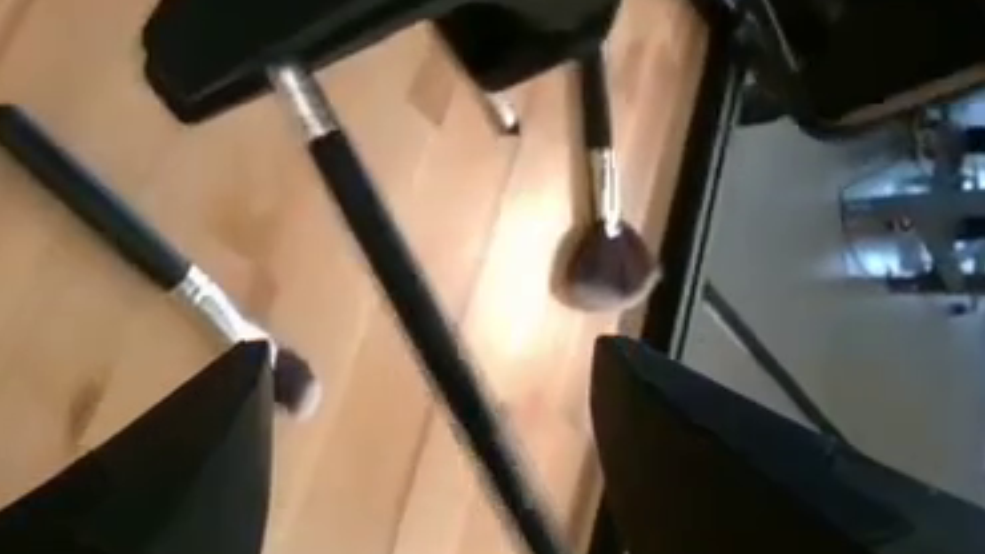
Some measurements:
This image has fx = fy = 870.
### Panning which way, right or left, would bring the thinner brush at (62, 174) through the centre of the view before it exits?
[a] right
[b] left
b

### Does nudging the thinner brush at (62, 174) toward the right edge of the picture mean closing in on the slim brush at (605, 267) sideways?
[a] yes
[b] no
a

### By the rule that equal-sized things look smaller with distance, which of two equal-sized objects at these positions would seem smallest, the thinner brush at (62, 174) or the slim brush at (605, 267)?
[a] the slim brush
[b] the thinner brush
a

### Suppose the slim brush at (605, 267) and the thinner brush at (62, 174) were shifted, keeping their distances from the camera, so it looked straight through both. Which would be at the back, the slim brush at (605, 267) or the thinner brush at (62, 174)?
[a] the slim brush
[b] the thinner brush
a

